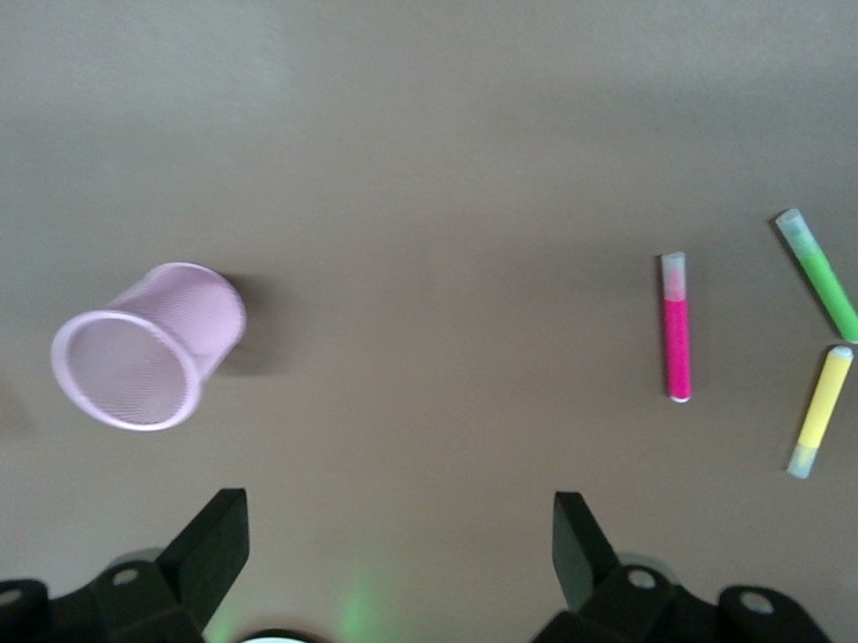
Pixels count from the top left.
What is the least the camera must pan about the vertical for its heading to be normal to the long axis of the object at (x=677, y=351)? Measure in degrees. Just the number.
77
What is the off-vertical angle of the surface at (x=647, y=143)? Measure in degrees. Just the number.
90
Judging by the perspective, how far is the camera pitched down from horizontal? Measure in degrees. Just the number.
65
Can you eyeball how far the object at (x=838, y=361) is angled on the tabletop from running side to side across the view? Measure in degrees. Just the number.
87
